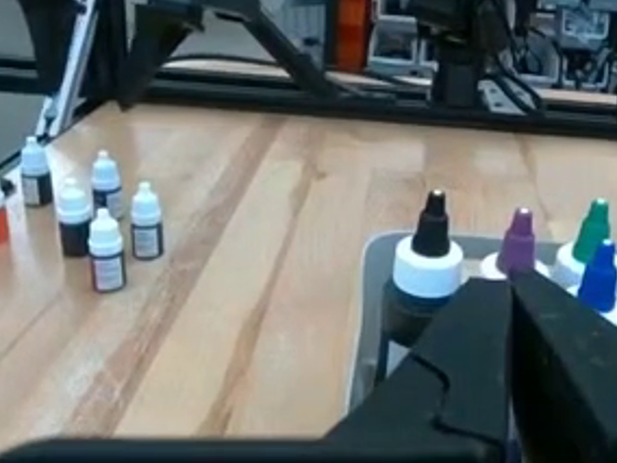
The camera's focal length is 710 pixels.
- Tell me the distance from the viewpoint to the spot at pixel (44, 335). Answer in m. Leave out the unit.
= 0.401
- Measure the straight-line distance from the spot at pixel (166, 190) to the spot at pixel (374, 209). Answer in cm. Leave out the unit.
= 16.1
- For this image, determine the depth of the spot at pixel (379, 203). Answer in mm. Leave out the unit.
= 549
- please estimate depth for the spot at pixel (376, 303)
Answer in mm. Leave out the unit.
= 322
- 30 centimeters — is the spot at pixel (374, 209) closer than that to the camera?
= No.
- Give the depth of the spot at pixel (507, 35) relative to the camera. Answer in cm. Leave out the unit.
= 68.3
